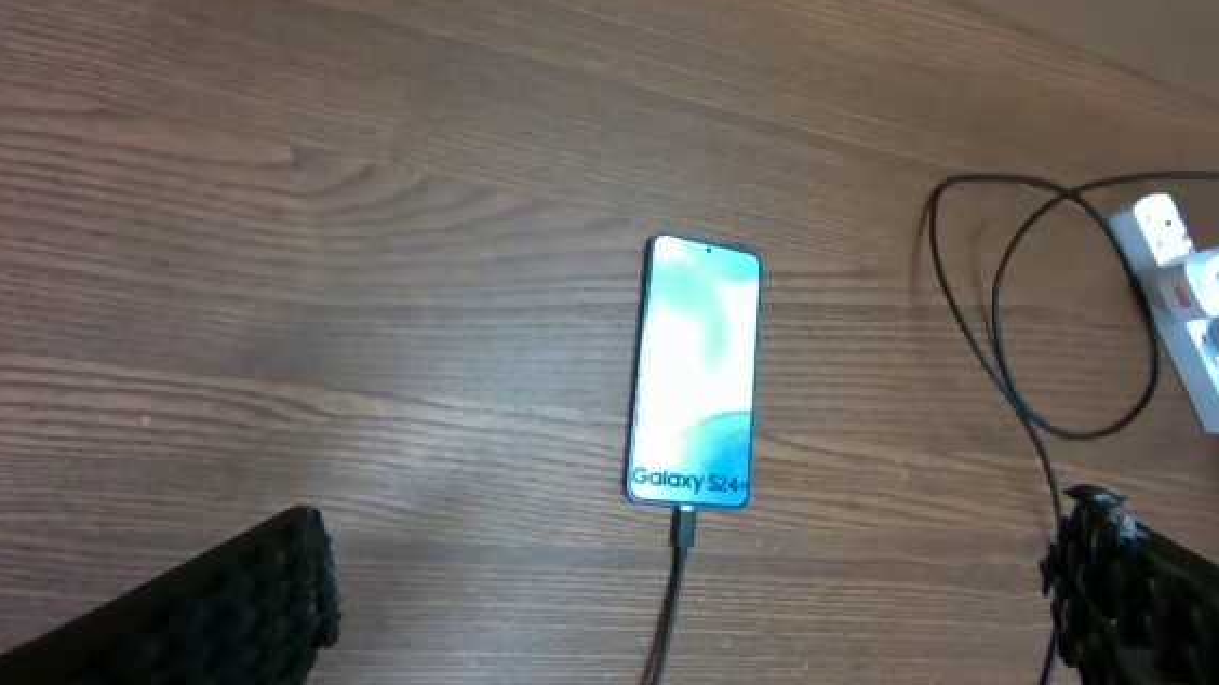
Work out how long the phone is.
[A] 13.1 in
[B] 2.9 in
[C] 6.2 in
[D] 27.9 in
[C]
Which has the lower depth value, the socket or the phone?
[A] the phone
[B] the socket
[A]
